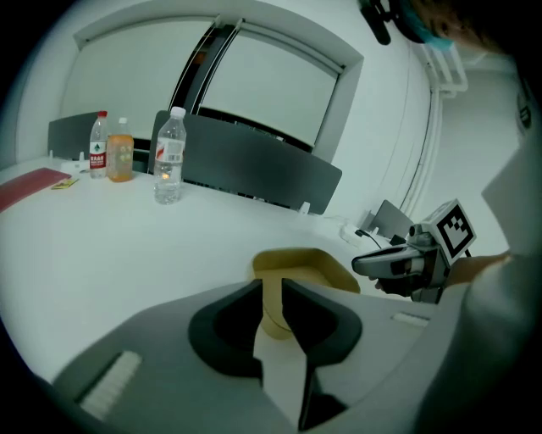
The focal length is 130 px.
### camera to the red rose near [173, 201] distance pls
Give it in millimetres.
I can't answer that: there isn't a red rose in the photo.

